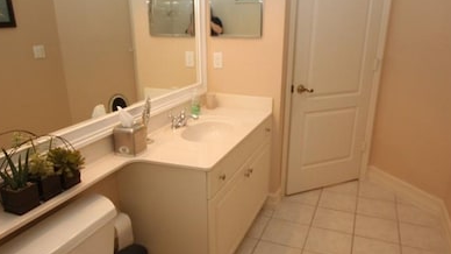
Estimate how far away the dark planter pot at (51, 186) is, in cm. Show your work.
Opposite edges: (47, 175), (52, 198)
Physical size ≈ 7.9 cm
Size in pixels = √((52 - 47)² + (198 - 175)²) = 24 px
Focal length ≈ 330 px
Distance = focal length × physical size / size in pixels = 330 × 7.9 / 24 = 108.6 cm
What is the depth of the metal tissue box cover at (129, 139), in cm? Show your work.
Opposite edges: (112, 139), (147, 139)
Physical size ≈ 16.6 cm
Size in pixels = 147 - 112 = 35 px
Distance = focal length × physical size / size in pixels = 330 × 16.6 / 35 = 156.5 cm
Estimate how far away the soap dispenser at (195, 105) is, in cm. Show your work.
Opposite edges: (195, 94), (195, 119)
Physical size ≈ 16.6 cm
Size in pixels = 119 - 94 = 25 px
Distance = focal length × physical size / size in pixels = 330 × 16.6 / 25 = 219.1 cm
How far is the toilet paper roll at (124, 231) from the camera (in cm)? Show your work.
Opposite edges: (122, 212), (125, 247)
Physical size ≈ 16.8 cm
Size in pixels = √((125 - 122)² + (247 - 212)²) = 35 px
Distance = focal length × physical size / size in pixels = 330 × 16.8 / 35 = 158.4 cm
